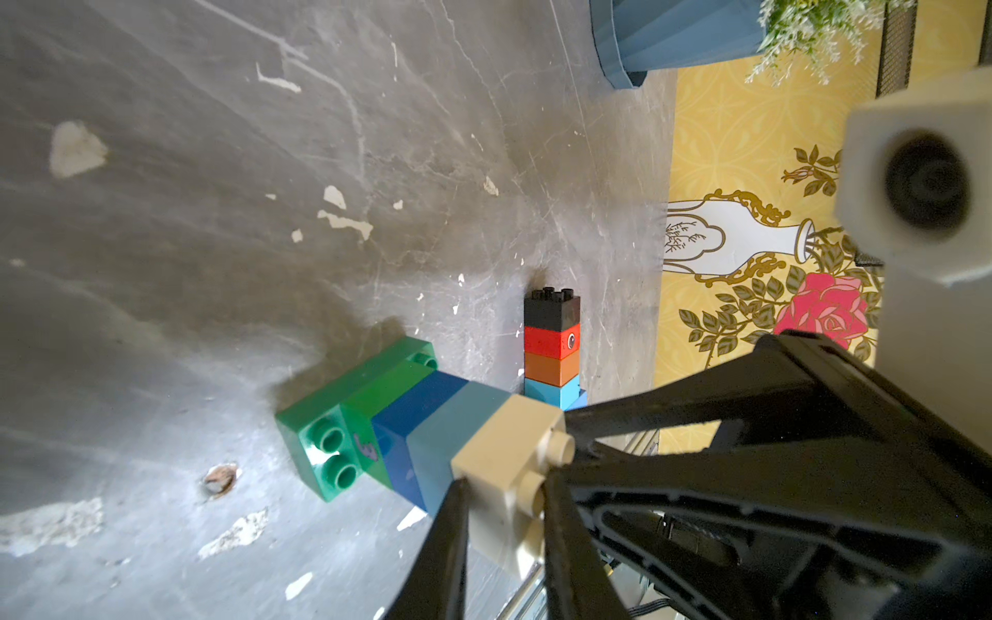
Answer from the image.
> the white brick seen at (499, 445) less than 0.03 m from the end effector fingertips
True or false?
True.
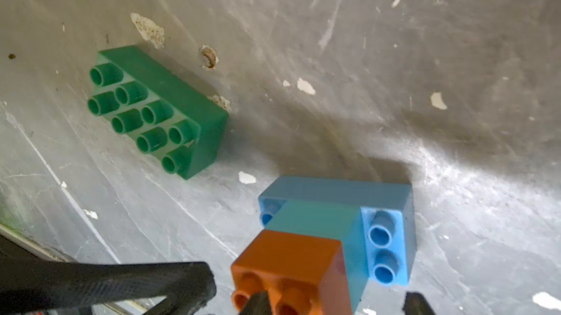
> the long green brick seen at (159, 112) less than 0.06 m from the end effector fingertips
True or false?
False.
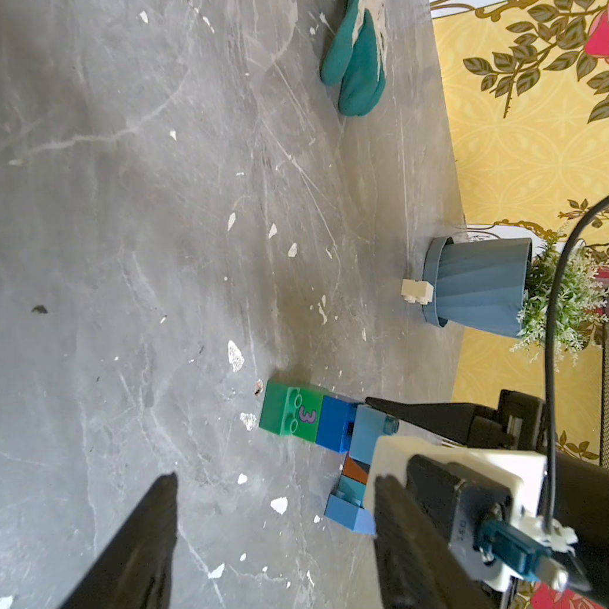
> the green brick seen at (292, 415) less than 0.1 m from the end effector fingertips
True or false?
False.
